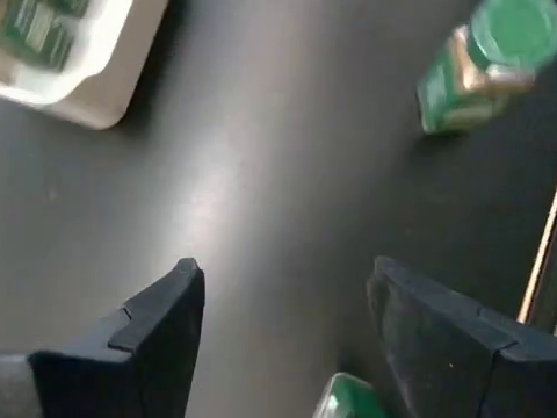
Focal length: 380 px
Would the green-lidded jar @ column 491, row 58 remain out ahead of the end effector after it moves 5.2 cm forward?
Yes
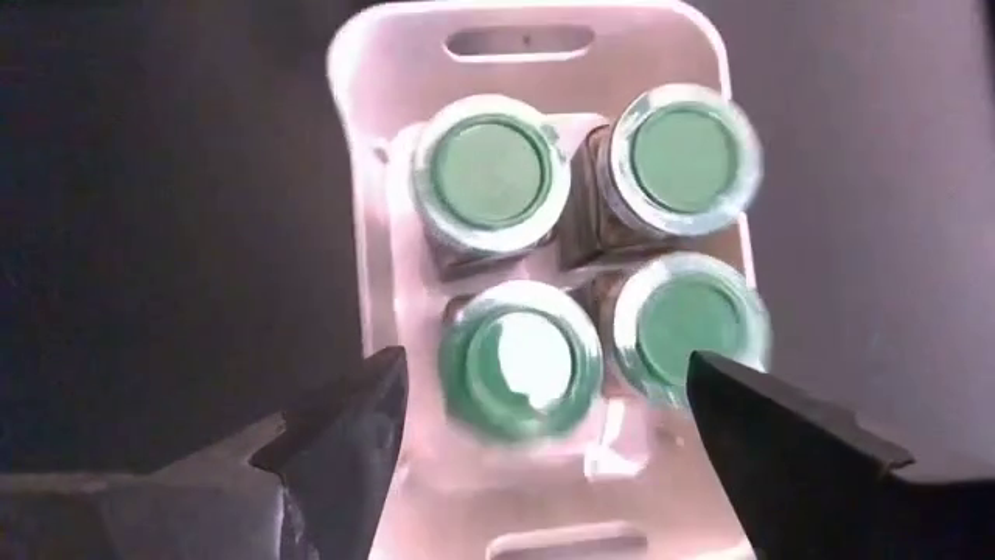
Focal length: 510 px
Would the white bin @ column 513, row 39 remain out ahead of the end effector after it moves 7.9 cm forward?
Yes
